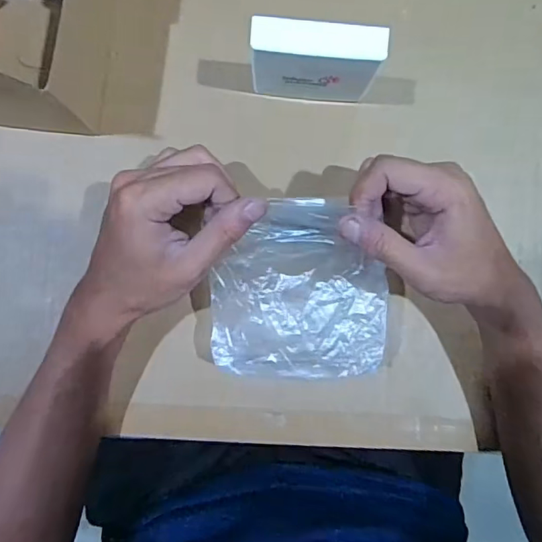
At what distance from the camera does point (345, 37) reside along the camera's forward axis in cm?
30.4

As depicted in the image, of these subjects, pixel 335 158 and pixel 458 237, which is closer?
pixel 458 237

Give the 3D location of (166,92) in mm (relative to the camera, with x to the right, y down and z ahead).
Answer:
(-82, -141, 382)

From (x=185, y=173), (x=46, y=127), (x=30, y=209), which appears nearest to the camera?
(x=185, y=173)

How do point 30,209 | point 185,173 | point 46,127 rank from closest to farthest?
1. point 185,173
2. point 46,127
3. point 30,209

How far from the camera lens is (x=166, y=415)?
382mm

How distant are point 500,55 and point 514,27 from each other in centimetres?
2.6

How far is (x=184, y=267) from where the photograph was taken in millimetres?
300

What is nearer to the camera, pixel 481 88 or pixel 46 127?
pixel 46 127

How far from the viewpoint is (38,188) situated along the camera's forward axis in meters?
0.383

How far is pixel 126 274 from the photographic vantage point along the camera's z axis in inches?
11.75

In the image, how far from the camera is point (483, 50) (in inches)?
15.36

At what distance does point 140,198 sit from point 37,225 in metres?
0.153

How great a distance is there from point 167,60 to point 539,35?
302 millimetres

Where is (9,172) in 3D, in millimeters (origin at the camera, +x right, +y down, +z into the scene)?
(-201, -77, 380)

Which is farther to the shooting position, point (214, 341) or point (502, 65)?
point (502, 65)

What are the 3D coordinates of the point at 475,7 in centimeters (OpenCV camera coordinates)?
(16.6, -21.4, 38.8)

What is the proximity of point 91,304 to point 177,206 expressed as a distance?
0.294 feet

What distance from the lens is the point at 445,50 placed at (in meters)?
0.392

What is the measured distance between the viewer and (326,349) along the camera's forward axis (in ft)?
1.103

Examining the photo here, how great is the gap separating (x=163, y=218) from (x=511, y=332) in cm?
23.1

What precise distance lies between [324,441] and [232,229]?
0.635 feet

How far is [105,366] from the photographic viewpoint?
331 mm
